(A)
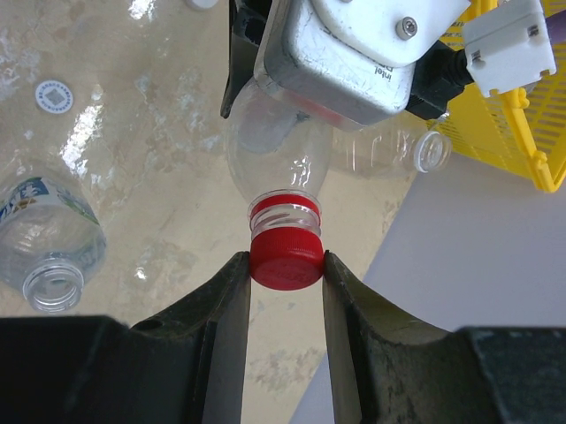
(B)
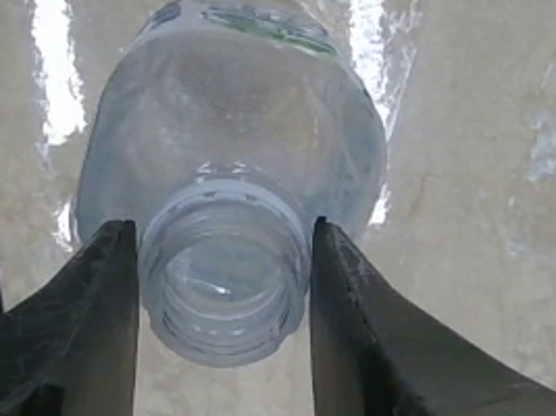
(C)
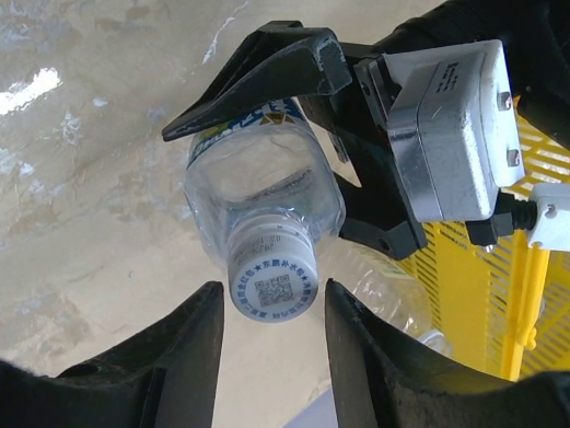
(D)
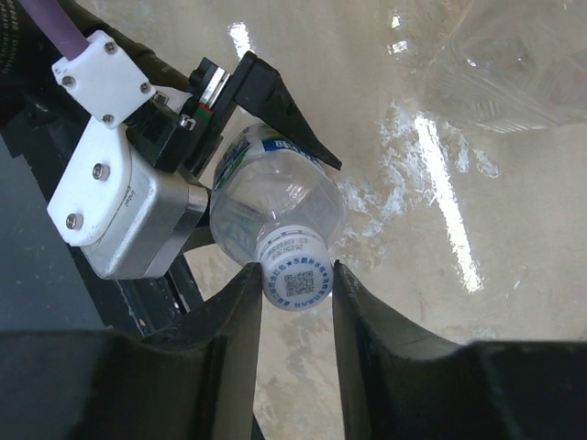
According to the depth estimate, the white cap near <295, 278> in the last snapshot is 137 mm from the camera.
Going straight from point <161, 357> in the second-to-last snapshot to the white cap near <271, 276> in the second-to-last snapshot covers 60 mm.
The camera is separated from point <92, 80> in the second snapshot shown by 314 mm.
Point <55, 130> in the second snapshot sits 320 mm from the camera.
